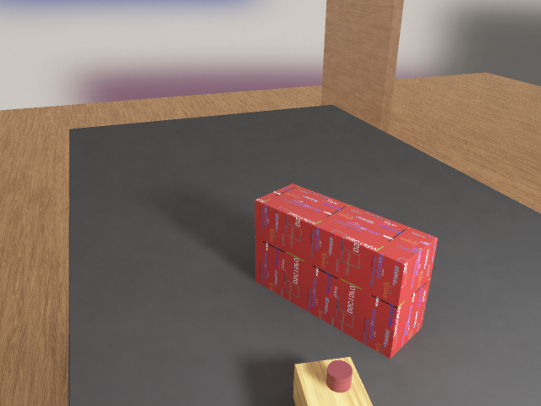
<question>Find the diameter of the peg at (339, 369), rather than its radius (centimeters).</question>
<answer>2.3</answer>
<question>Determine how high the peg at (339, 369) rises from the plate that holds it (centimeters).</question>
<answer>1.7</answer>
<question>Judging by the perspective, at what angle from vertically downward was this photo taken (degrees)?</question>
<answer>64</answer>
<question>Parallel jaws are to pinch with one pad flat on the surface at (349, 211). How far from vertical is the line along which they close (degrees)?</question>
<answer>0</answer>
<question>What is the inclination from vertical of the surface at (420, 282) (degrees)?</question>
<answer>0</answer>
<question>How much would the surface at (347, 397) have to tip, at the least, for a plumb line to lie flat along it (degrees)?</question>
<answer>90</answer>
